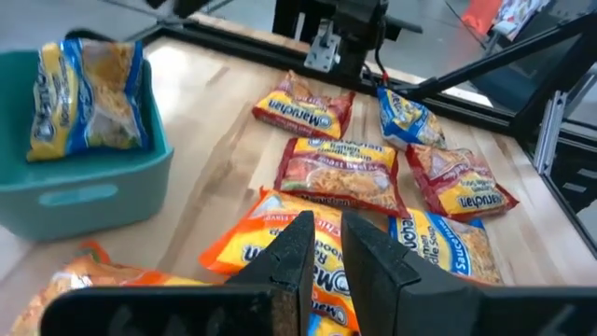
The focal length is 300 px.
**Question:** How far is the orange packet at pixel (278, 206) displaced sideways from the gripper fingers, in inches?
**Answer:** left: 1.3

**Question:** fingertips to the teal tub at pixel (77, 195), forward component along the gripper's pointing direction only, in inches?
**Answer:** 4.1

**Question:** I want to know how far the blue packet at pixel (411, 126) is from the camera. (in inches)
**Answer:** 18.4

**Question:** Please tell me the depth of the orange packet at pixel (278, 206) as seen from the camera. (in inches)
**Answer:** 11.3

**Question:** Checking alignment with the blue packet at pixel (411, 126): does the arm go left or right?
**Answer:** right

